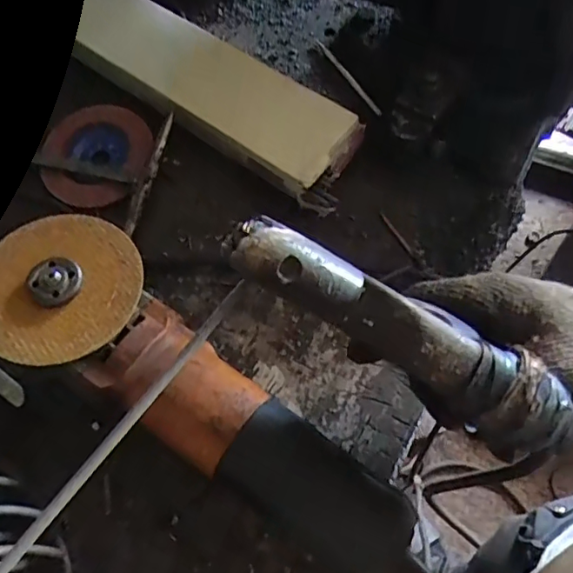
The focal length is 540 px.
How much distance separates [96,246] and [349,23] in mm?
333

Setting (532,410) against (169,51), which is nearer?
(532,410)

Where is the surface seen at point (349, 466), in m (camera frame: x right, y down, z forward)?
(0.035, 0.100, 0.303)

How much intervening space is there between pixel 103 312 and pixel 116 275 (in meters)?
0.024

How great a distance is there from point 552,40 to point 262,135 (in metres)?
0.221

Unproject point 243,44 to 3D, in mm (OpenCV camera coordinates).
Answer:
(-41, -234, 518)

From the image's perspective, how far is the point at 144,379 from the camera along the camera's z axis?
313 mm

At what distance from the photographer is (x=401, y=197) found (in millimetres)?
437

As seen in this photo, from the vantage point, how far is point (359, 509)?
0.295 meters

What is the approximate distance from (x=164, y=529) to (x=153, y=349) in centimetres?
11.2

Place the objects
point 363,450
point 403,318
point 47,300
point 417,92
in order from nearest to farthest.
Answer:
1. point 403,318
2. point 47,300
3. point 363,450
4. point 417,92

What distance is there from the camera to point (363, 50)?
0.501 meters

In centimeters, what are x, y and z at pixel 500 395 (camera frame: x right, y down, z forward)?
(8.2, 4.2, 20.6)

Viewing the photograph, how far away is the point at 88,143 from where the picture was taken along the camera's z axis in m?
0.456

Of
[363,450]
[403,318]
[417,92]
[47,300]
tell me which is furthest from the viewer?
[417,92]

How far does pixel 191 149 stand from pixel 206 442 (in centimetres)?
26.3

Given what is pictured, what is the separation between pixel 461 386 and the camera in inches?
7.96

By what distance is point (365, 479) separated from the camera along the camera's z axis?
29.9cm

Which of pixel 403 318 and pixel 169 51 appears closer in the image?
pixel 403 318

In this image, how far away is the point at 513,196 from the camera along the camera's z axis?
16.18 inches

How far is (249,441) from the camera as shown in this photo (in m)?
0.303

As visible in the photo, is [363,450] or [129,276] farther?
[363,450]

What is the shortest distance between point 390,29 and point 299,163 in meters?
0.182
